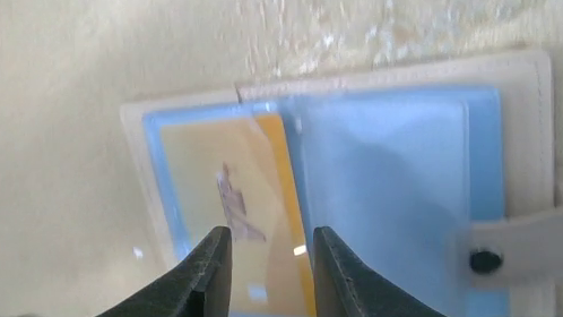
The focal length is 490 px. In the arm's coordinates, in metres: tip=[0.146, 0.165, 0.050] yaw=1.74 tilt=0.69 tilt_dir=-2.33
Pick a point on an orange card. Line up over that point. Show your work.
Orange card: at (235, 190)
Where the gripper would land: (320, 193)
Offset right in the picture ≈ -0.033 m
Offset up in the picture ≈ -0.003 m
Picture right, in the arm's axes = (cos(yaw), sin(yaw)) = (cos(1.74), sin(1.74)) = (-0.168, 0.986)
Picture up, in the arm's axes = (-sin(yaw), cos(yaw)) = (-0.986, -0.168)
Move = offset right × picture right + offset up × picture up = -0.033 × (-0.168, 0.986) + (-0.003) × (-0.986, -0.168) = (0.009, -0.032) m
Target = tip + move = (0.146, 0.165) + (0.009, -0.032) = (0.155, 0.133) m
Distance to move = √(0.009² + (-0.032)²) = 0.033 m
Lined up already (within 0.02 m)? 0.033 ≥ 0.02, so no
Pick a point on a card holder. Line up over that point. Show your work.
Card holder: at (388, 190)
Where the gripper would land: (320, 193)
Offset right in the picture ≈ 0.025 m
Offset up in the picture ≈ 0.005 m
Picture right, in the arm's axes = (cos(yaw), sin(yaw)) = (cos(1.74), sin(1.74)) = (-0.168, 0.986)
Picture up, in the arm's axes = (-sin(yaw), cos(yaw)) = (-0.986, -0.168)
Move = offset right × picture right + offset up × picture up = 0.025 × (-0.168, 0.986) + 0.005 × (-0.986, -0.168) = (-0.009, 0.024) m
Target = tip + move = (0.146, 0.165) + (-0.009, 0.024) = (0.137, 0.189) m
Distance to move = √((-0.009)² + 0.024²) = 0.026 m
Lined up already (within 0.02 m)? 0.026 ≥ 0.02, so no
